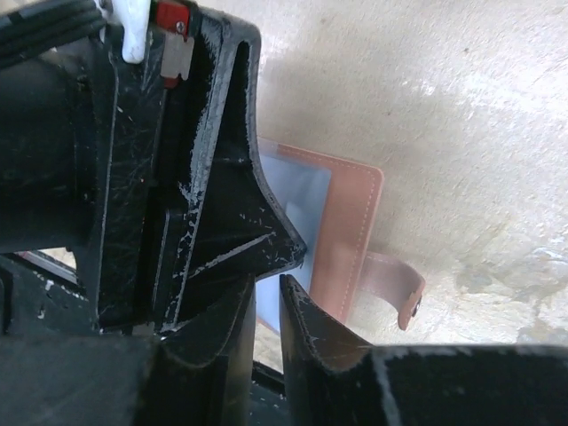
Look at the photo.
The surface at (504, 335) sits 0.197 meters from the camera.
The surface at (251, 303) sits 0.115 meters from the camera.
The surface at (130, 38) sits 0.079 meters from the camera.
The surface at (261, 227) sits 0.158 meters from the camera.
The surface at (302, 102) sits 0.204 meters from the camera.
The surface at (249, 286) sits 0.125 meters from the camera.
